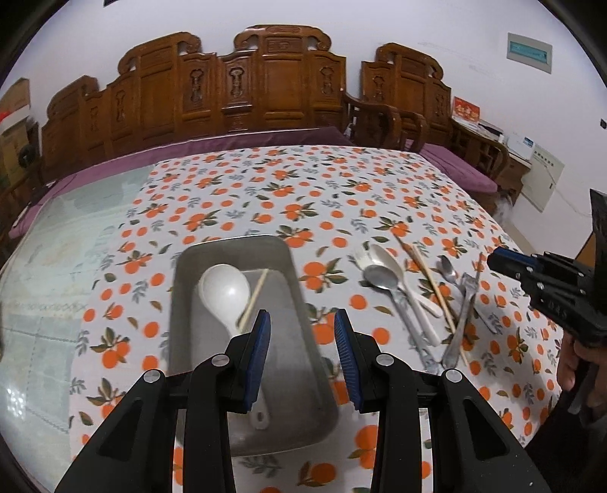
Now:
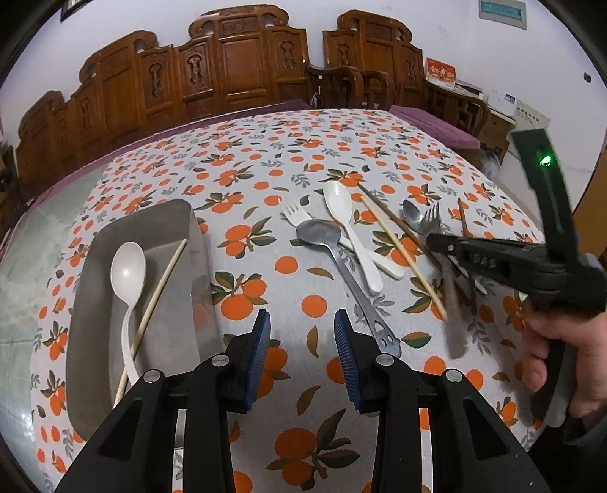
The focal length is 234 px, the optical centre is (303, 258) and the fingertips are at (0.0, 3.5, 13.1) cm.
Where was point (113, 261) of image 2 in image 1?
[202, 280]
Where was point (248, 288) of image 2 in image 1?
[329, 318]
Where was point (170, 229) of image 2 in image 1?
[259, 259]
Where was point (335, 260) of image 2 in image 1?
[394, 301]
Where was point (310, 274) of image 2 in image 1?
[376, 311]
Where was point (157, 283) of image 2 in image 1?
[246, 306]
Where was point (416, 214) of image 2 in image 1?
[450, 266]
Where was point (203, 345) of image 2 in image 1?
[314, 365]
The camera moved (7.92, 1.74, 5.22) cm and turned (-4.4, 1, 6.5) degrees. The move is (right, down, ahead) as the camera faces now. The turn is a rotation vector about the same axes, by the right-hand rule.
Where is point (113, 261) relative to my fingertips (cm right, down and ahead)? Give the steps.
Same point in image 1: (202, 280)
Lens distortion: too large to triangulate
Depth ~ 17.9 cm
Right of the camera ~ -19.2 cm
Down from the camera ~ 0.3 cm
From the fingertips = (right, down, depth) - fingertips = (-19.2, 0.3, 17.9) - (0.0, 3.5, 13.1) = (-19.2, -3.2, 4.8) cm
Between the fingers? no
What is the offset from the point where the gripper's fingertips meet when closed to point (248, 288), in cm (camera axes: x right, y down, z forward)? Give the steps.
Same point in image 1: (329, 318)
Lens distortion: small
Corrected for the turn = (329, 318) rotated by (4.4, -1, -6.5) degrees = (330, 296)
Parallax in x = 330 - 248 = 82 px
Pixels from centre = 330 - 303 = 27 px
Depth = (focal length * move right - pixels from centre * move ahead) / parallax = (234 * 7.92 - 27 * 5.22) / 82 = (1853.28 - 140.94) / 82 = 1712.34 / 82 = 20.9 cm
Right of the camera = (x - centre x) * depth / focal length = (248 - 303) * 20.9 / 234 = -4.9 cm
Down from the camera = (y - centre y) * depth / focal length = (288 - 258) * 20.9 / 234 = 2.7 cm
From the fingertips = (right, down, depth) - fingertips = (-4.9, 2.7, 20.9) - (0.0, 3.5, 13.1) = (-4.9, -0.8, 7.8) cm
Between the fingers? no
